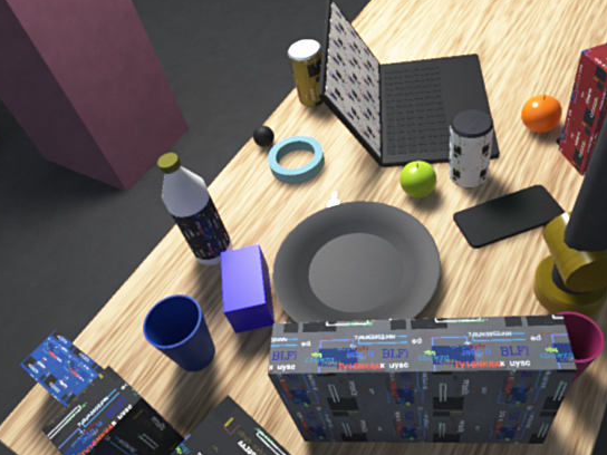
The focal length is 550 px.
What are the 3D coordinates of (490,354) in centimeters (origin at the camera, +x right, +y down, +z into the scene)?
(18.0, 12.2, 52.5)

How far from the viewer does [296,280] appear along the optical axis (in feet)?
2.842

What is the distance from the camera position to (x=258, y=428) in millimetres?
680

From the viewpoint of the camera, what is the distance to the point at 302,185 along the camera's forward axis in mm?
1009

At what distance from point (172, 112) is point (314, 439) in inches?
69.47

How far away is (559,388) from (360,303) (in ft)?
1.102

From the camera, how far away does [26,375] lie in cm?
170.0

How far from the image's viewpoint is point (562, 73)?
1073 millimetres

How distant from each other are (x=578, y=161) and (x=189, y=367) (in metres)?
0.701

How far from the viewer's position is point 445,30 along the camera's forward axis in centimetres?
123.4

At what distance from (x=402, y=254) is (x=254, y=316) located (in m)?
0.251

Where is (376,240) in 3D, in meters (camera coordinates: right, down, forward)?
(0.120, 0.021, 0.894)

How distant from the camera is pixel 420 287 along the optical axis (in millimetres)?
812

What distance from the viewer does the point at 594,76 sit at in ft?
2.586

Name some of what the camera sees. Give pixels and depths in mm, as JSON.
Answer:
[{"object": "plate", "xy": [356, 264], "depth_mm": 871}, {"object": "laptop", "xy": [396, 96], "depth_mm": 1100}, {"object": "can", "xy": [306, 70], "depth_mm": 1075}]
